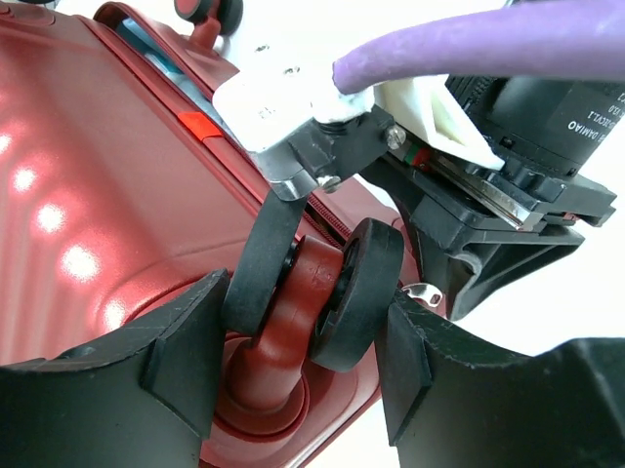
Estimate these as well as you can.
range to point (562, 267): 29.2cm.
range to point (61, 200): 17.6cm.
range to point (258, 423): 13.9cm.
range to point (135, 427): 7.0cm.
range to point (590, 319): 28.8cm.
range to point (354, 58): 8.2cm.
